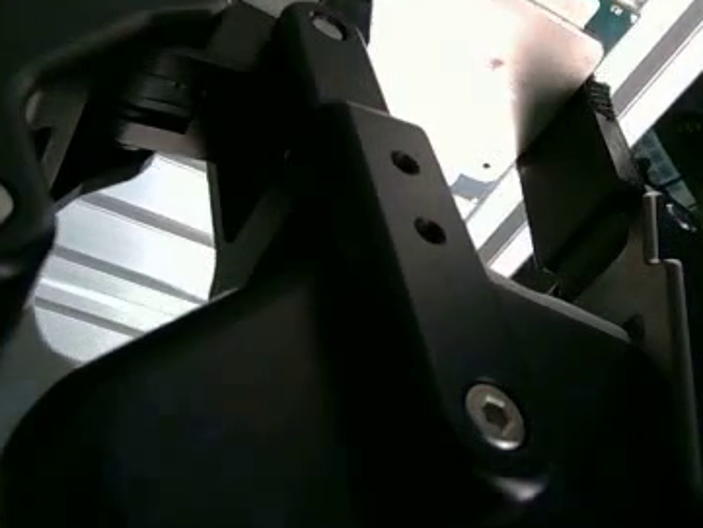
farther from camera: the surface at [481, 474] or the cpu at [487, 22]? the cpu at [487, 22]
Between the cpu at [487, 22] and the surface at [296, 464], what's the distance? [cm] 9.6 cm
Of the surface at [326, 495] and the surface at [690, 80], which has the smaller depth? the surface at [326, 495]
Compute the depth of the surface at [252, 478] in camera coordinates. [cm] 6.4 cm
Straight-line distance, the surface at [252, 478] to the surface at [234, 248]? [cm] 4.5 cm
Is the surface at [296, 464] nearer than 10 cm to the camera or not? yep
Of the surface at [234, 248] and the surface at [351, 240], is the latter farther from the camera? nope
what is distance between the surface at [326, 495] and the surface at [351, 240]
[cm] 2.7 cm
